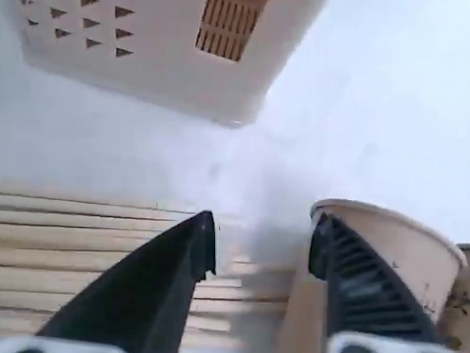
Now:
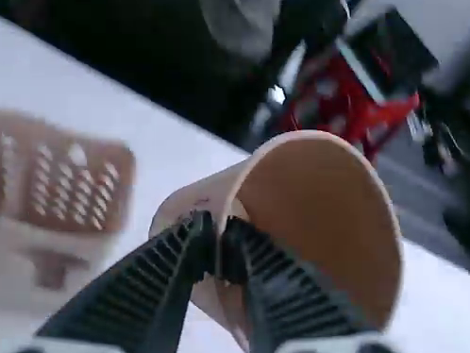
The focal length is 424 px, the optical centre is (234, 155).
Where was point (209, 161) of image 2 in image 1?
[436, 1]
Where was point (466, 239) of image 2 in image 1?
out of view
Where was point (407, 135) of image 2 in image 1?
out of view
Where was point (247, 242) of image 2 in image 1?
on the gripper
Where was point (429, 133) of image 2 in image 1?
out of view
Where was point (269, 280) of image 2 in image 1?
on the gripper
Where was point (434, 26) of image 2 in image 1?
out of view
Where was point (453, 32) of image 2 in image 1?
out of view
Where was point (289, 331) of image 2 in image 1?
on the gripper
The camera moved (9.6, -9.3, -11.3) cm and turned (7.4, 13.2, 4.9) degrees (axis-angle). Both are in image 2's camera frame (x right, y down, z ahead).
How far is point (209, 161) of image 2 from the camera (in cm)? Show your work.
Same point in image 1: (436, 1)
Lens distortion: small
Corrected for the turn = (436, 1) rotated by (-7.4, -13.2, -4.9) degrees = (311, 58)
Parallax in y = 58 − 161 = -103 px
Pixels from centre = 58 − 155 = -97 px
Depth = (focal length × move down − pixels from centre × move ahead) ÷ parallax = (424 × (-9.3) − (-97) × (-11.3)) ÷ (-103) = (-3943.2 − 1096.1) ÷ (-103) = -5039.3 ÷ (-103) = 48.9 cm
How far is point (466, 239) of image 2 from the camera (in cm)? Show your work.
Same point in image 1: out of view, so can't triangulate
Depth by eye ≈ 181.9 cm
